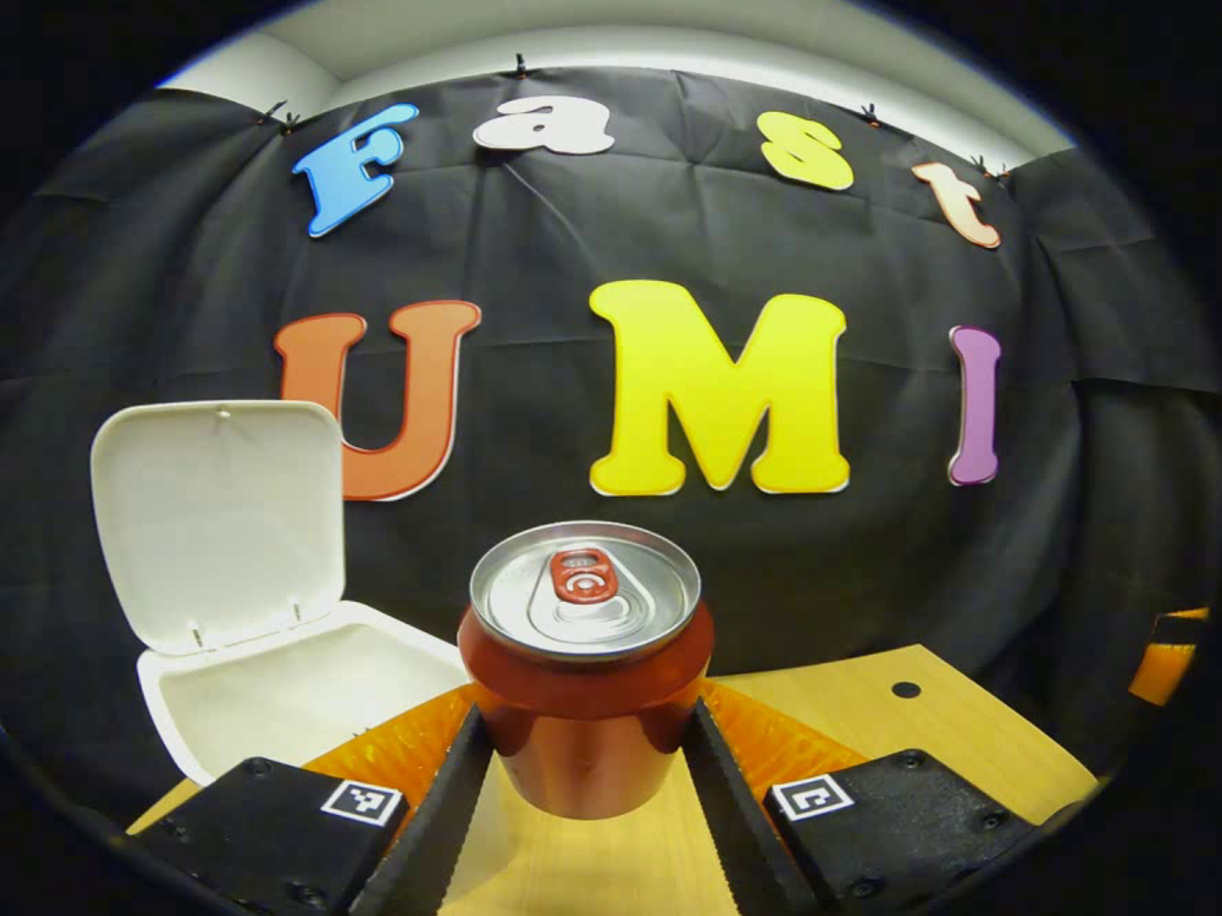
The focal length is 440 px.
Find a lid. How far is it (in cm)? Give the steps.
Position in the image: (587, 584)
Edges: (471, 591), (699, 591)
Size in the image = 699 - 471 = 228 px
Real size ≈ 5.3 cm
Depth = focal length * real size / size in the image = 440 * 5.3 / 228 = 10.2 cm
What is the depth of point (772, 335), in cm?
49.6
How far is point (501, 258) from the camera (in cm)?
49.6
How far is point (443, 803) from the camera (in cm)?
6.9
